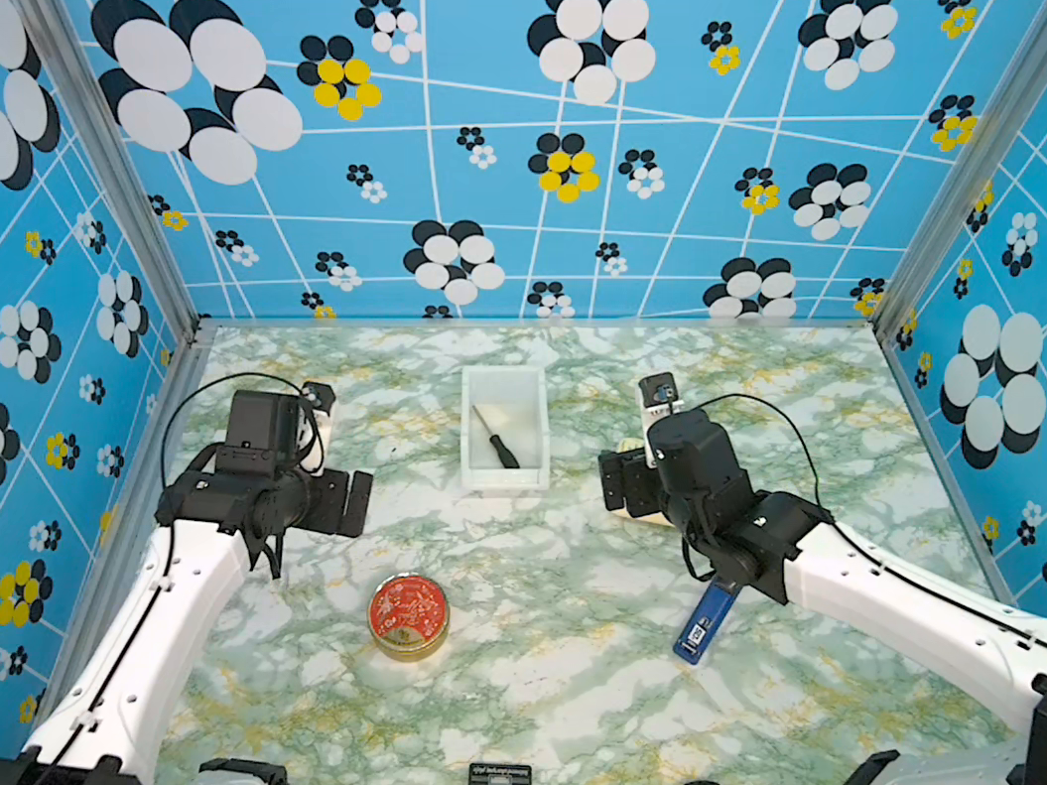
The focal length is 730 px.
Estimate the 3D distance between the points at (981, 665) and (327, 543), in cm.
73.7
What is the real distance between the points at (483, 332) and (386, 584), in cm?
47.7
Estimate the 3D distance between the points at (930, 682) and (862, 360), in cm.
50.7
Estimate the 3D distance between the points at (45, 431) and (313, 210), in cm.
47.3
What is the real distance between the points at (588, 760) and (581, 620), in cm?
15.9
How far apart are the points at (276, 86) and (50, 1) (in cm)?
26.0
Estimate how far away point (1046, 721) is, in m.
0.416
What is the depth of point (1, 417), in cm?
81.8
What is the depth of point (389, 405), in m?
1.118
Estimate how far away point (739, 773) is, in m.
0.798
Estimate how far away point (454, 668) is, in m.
0.870
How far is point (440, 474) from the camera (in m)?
1.038
